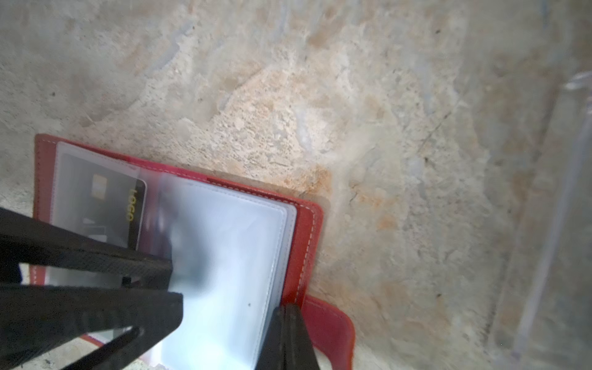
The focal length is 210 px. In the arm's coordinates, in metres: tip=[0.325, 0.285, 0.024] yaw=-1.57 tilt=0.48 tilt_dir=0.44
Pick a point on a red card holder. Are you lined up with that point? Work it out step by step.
Red card holder: pixel (330, 325)
Going straight down, the gripper lands at: (286, 309)
Error right in the picture ~ 0.021 m
Error up in the picture ~ -0.006 m
Picture right, in the arm's axes = (cos(yaw), sin(yaw)) = (cos(-1.57), sin(-1.57)) = (0.001, -1.000)
Picture up, in the arm's axes = (-sin(yaw), cos(yaw)) = (1.000, 0.001)
Move = error right * picture right + error up * picture up = 0.021 * (0.001, -1.000) + (-0.006) * (1.000, 0.001) = (-0.006, -0.021) m
Target = tip + move = (0.325, 0.285) + (-0.006, -0.021) = (0.319, 0.264) m
Length of the move = sqrt((-0.006)**2 + (-0.021)**2) = 0.022 m
Lined up (within 0.02 m)? 0.022 >= 0.02, so no
